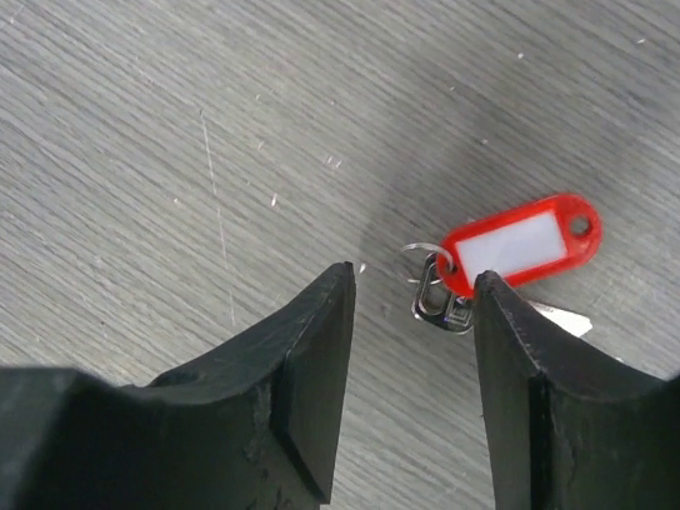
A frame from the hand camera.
To slide the red-and-white tag at pixel (536, 240) to the nearest side edge of the photo, which way should it move, right or left?
(1) right (2) left
1

Taking max over x of the image's centre point and the red-and-white tag at pixel (536, 240), which would be picked, the object or the centre?
(1) the object (2) the centre
1

